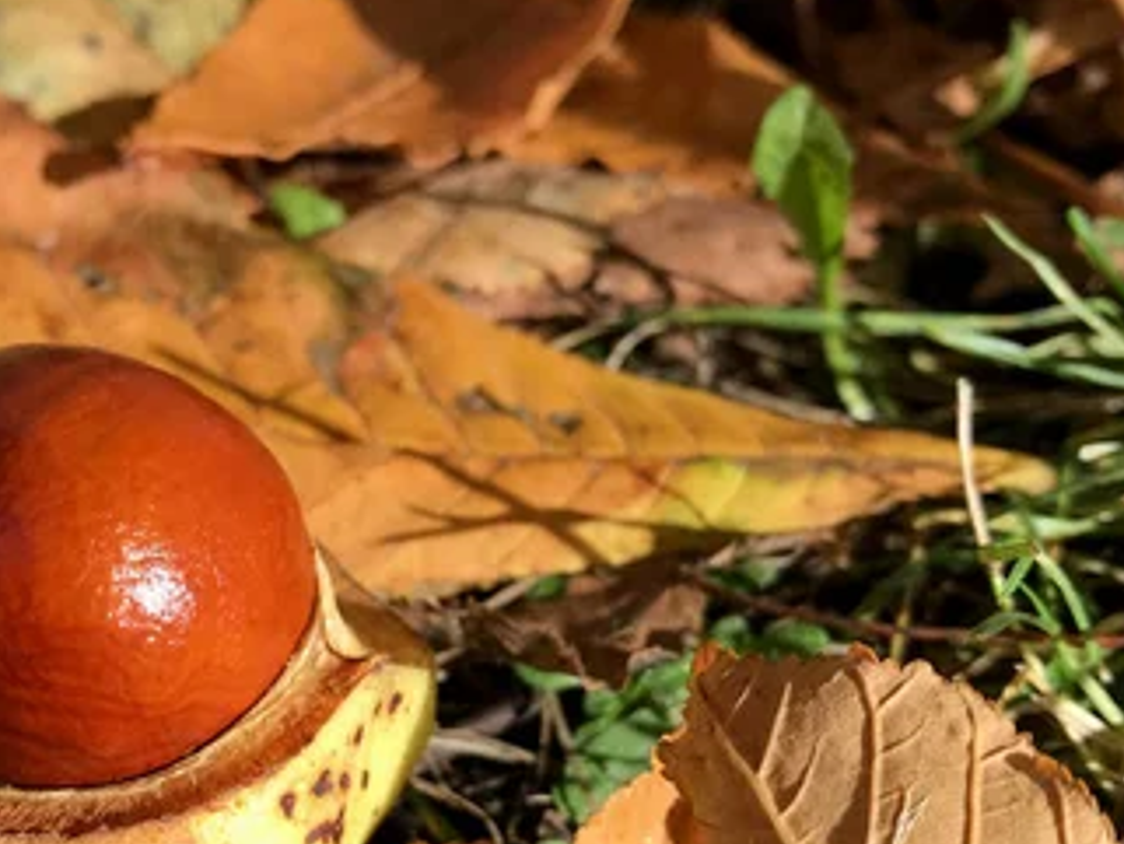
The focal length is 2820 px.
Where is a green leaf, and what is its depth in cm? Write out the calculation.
Pixel: (807, 169)
Edge pixels: (786, 92), (828, 260)
Size in the image = √((828 - 786)² + (260 - 92)²) = 173 px
True size ≈ 1.5 cm
Distance = focal length · true size / size in the image = 2820 · 1.5 / 173 = 24.5 cm
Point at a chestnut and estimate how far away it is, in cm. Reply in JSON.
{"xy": [92, 691], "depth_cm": 19.2}
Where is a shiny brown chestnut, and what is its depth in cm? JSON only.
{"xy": [75, 569], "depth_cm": 18.9}
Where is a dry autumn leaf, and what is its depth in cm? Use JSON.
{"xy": [176, 299], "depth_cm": 24.0}
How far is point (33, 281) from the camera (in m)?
0.235
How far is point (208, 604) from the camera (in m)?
0.193
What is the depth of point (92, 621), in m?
0.190
